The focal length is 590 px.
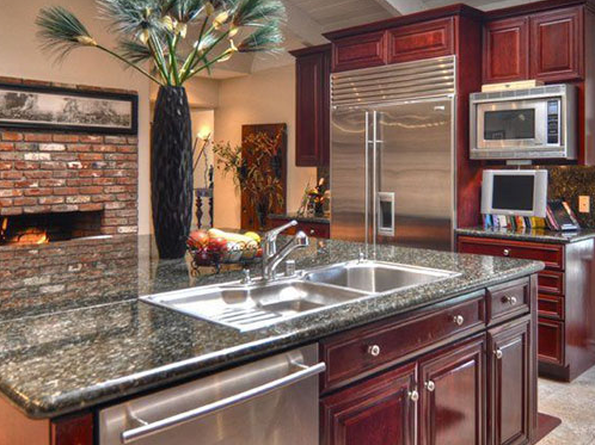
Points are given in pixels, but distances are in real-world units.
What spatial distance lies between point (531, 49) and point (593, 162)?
2.98ft

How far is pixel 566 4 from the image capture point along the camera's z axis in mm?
3798

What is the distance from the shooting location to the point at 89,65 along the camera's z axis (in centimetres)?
573

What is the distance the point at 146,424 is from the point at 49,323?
51 centimetres

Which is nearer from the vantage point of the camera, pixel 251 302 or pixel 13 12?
pixel 251 302

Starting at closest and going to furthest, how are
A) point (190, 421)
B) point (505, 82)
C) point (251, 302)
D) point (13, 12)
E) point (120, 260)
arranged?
1. point (190, 421)
2. point (251, 302)
3. point (120, 260)
4. point (505, 82)
5. point (13, 12)

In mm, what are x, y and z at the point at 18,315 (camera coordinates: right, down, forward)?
(-750, 247, 1643)

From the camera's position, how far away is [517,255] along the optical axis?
3.86m

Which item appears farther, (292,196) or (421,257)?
(292,196)

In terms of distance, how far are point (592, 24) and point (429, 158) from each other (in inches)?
56.6

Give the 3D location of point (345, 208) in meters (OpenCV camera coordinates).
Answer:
(0.41, -0.13, 4.92)

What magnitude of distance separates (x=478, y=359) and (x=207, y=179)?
21.8 feet

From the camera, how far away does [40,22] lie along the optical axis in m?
2.32

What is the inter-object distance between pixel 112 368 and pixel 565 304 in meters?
3.23

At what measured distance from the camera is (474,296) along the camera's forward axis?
85.1 inches

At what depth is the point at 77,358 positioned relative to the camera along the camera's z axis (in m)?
1.29

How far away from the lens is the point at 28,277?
2153mm

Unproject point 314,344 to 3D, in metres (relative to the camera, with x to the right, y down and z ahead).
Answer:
(0.05, 0.32, 1.58)

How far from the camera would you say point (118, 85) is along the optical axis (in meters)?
5.95

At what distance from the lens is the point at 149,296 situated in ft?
6.15

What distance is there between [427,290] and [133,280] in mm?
1019

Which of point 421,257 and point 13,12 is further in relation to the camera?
point 13,12

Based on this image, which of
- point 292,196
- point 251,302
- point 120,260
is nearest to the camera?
point 251,302
